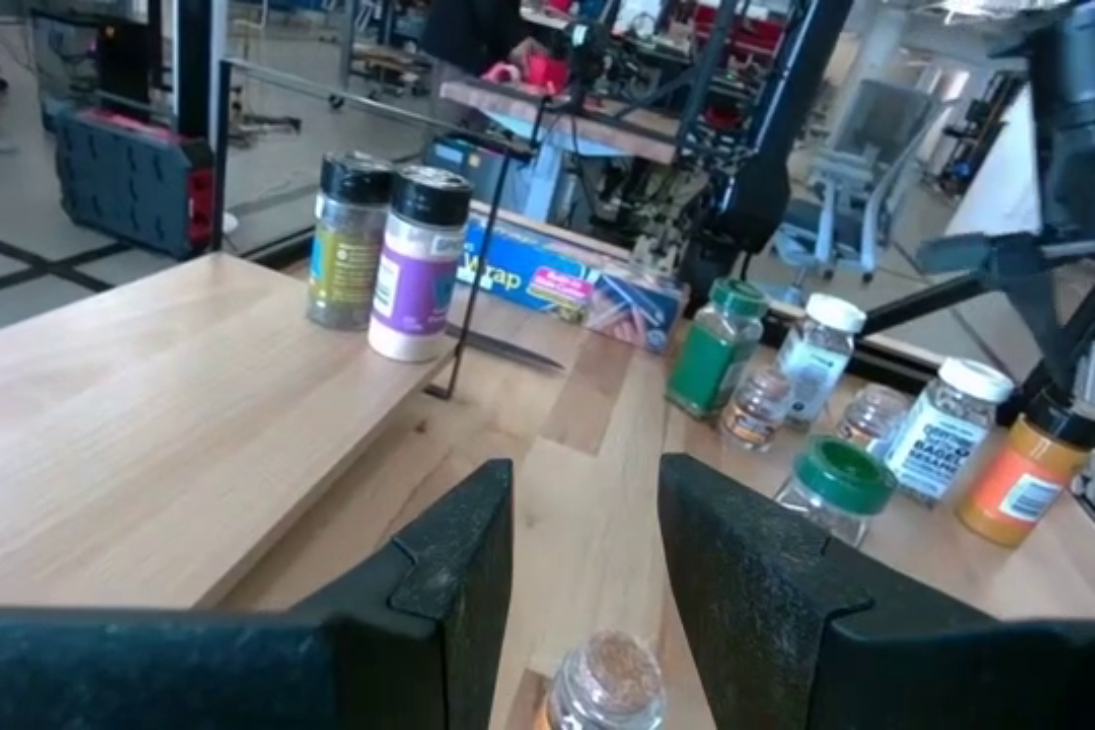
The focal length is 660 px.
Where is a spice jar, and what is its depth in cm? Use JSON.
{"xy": [1057, 432], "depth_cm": 44.1}
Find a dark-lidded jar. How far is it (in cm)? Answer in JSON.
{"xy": [724, 335], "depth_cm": 49.4}
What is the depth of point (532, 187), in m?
2.310
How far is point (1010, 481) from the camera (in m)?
0.460
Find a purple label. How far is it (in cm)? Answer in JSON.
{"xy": [414, 282], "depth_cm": 38.7}
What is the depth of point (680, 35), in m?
3.007
